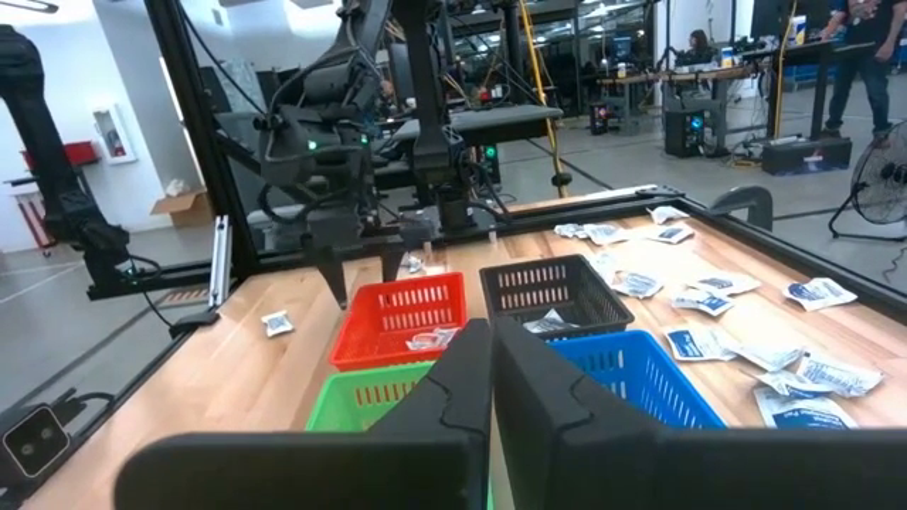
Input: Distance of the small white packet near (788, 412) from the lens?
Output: 31.1 cm
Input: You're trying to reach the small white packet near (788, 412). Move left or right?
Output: right
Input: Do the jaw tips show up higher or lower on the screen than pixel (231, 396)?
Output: higher
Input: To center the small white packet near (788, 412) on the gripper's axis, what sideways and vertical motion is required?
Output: right 22.0 cm, down 15.4 cm
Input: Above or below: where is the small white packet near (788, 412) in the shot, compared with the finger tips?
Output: below
